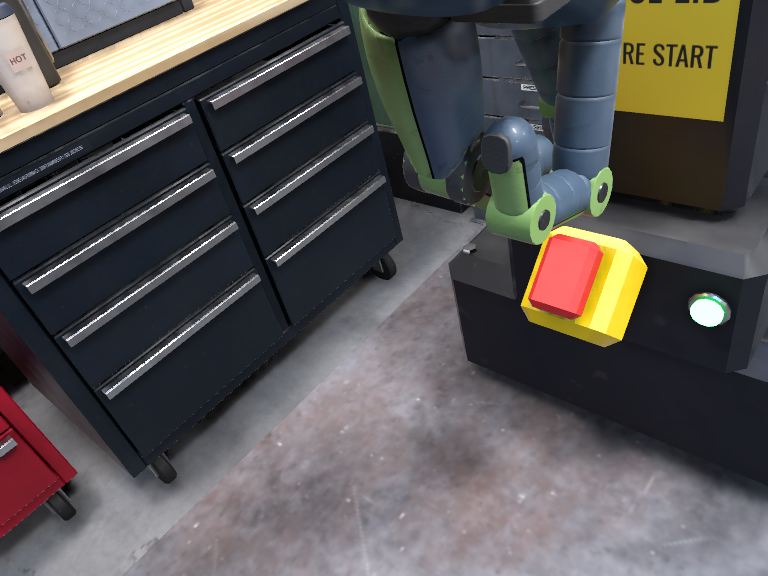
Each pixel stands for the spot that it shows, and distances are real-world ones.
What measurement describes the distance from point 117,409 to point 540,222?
138.7cm

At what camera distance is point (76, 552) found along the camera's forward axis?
1505 mm

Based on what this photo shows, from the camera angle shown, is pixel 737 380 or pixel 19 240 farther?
pixel 19 240

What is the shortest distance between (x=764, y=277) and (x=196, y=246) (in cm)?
126.2

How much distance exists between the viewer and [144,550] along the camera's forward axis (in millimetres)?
1468

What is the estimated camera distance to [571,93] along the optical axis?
0.593ft

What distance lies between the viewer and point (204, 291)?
1456mm

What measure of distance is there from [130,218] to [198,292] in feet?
0.85

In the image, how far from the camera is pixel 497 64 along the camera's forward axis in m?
1.77

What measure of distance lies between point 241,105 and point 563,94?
51.73 inches

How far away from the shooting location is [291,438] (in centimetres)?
51.8

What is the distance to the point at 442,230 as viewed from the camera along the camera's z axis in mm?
2246

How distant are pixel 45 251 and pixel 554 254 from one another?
1.13m

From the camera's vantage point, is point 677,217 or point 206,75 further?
point 206,75

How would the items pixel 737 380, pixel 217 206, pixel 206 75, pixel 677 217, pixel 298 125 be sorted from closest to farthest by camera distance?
pixel 677 217, pixel 737 380, pixel 206 75, pixel 217 206, pixel 298 125

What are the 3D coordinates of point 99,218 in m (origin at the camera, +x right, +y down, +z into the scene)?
(-0.565, -0.138, 1.217)

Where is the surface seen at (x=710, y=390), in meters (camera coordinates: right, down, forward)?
(0.197, 0.062, 0.370)

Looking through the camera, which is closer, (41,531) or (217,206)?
(217,206)

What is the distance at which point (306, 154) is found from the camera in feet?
5.18

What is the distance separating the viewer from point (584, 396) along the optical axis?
451 millimetres

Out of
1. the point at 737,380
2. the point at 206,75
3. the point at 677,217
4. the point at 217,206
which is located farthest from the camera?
the point at 217,206

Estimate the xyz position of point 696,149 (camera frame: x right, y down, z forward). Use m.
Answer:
(0.148, -0.065, 0.290)

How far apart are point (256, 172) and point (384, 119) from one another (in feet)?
3.09
